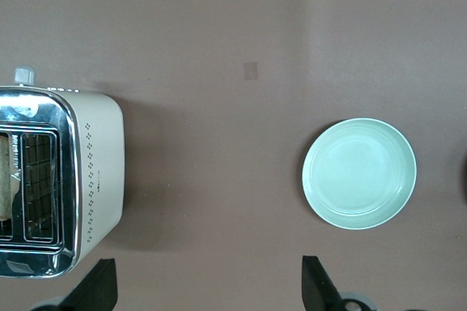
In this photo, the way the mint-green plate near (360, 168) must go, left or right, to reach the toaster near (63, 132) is left.
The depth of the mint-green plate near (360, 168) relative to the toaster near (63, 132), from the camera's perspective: farther.
